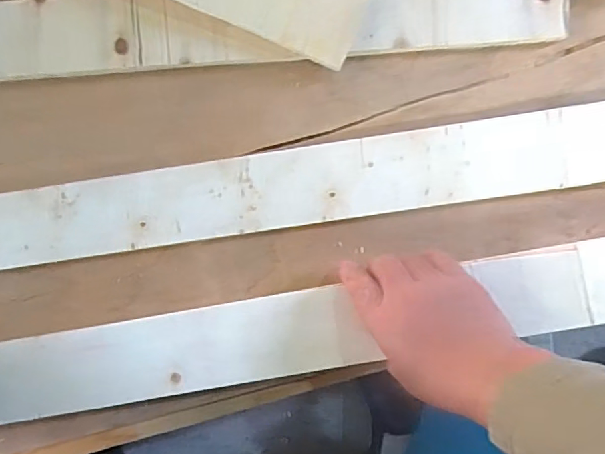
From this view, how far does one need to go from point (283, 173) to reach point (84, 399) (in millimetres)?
268

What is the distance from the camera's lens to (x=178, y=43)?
47.4cm

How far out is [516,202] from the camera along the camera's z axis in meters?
0.524

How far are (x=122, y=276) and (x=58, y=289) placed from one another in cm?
6.5

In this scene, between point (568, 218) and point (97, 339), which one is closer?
point (97, 339)

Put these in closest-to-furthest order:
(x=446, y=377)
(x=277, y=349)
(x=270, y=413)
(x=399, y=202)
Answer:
(x=446, y=377), (x=277, y=349), (x=399, y=202), (x=270, y=413)

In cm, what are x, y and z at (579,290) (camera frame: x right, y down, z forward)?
(22.6, 5.6, 49.0)

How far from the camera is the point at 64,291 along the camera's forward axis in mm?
451

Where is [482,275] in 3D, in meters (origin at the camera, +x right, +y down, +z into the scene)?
(0.148, 0.043, 0.479)

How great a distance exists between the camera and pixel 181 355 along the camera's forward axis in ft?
1.399

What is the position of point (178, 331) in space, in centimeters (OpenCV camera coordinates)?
(-10.8, 9.0, 42.4)

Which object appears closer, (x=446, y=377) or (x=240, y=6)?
(x=446, y=377)

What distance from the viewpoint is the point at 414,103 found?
51.9 centimetres

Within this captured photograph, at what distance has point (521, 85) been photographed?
536mm

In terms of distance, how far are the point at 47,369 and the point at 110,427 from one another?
0.097 metres

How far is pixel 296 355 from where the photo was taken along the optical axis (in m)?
0.450

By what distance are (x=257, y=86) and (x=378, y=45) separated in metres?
0.114

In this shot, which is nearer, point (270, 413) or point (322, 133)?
point (322, 133)

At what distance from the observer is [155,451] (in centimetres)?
60.0

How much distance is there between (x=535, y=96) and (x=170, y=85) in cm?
33.9

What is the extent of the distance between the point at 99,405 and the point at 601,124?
0.512m

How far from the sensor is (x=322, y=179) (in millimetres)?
482

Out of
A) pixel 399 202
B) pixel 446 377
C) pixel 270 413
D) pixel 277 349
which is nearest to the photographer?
pixel 446 377
